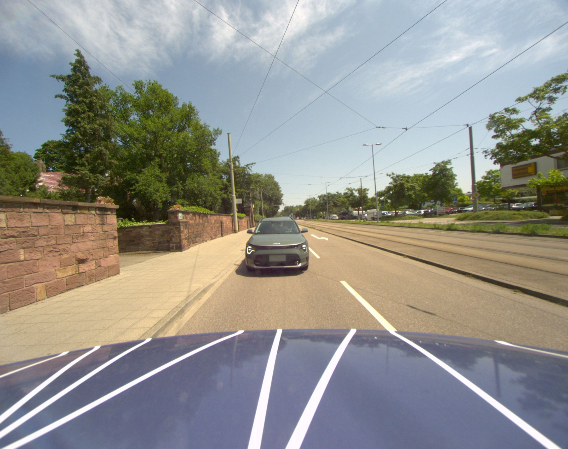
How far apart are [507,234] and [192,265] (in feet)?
48.8

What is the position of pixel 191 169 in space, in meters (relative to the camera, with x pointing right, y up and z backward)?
(-14.51, 8.55, -33.83)

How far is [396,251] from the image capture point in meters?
9.21

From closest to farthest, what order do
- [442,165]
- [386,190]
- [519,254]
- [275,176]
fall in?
[519,254], [442,165], [386,190], [275,176]

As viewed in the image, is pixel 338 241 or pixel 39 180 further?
pixel 39 180

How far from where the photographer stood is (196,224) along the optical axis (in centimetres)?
1295

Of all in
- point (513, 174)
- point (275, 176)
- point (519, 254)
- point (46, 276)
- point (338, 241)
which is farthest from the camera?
point (275, 176)

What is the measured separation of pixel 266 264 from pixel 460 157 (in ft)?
97.1

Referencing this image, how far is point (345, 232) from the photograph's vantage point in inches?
810

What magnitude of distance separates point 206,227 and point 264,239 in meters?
9.26

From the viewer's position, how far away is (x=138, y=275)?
6.60 meters

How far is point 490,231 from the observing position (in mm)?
12110

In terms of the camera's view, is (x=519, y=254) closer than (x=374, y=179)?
Yes

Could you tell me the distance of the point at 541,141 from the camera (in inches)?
630

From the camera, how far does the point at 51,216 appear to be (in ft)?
14.4

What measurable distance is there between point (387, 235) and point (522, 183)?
23.9m

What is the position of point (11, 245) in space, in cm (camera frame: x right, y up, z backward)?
(-474, -36, -370)

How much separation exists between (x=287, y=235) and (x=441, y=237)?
1007cm

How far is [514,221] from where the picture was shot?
19693 millimetres

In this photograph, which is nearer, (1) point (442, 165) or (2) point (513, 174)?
(2) point (513, 174)

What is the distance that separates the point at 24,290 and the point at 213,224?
12.5 metres

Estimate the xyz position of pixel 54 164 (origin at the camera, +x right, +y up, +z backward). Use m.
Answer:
(-53.40, 13.95, -49.33)

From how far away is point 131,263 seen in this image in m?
8.95
